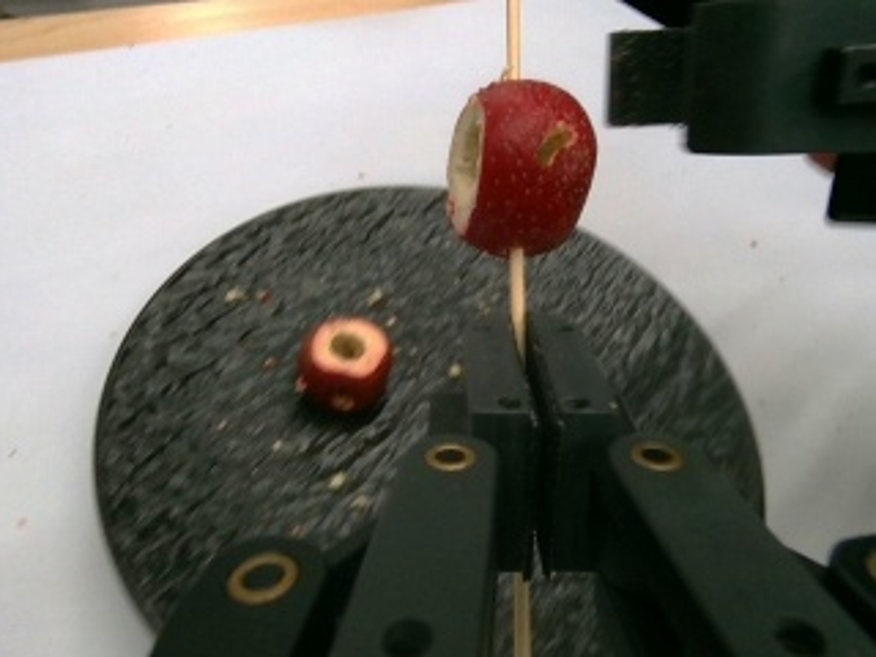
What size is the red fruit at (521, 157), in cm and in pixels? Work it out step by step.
True span ≈ 2.6 cm
Edge pixels: (498, 252), (541, 82)
Apparent span = sqrt((541 - 498)^2 + (252 - 82)^2) = 175 px
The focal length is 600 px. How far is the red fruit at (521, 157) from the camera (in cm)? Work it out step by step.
Distance from the camera = focal length * true span / apparent span = 600 * 2.6 / 175 = 8.9 cm
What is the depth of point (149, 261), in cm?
23.6
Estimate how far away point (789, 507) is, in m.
0.213
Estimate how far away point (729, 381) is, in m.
0.216
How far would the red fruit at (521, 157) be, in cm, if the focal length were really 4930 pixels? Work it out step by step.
Distance from the camera = focal length * true span / apparent span = 4930 * 2.6 / 175 = 73.2 cm
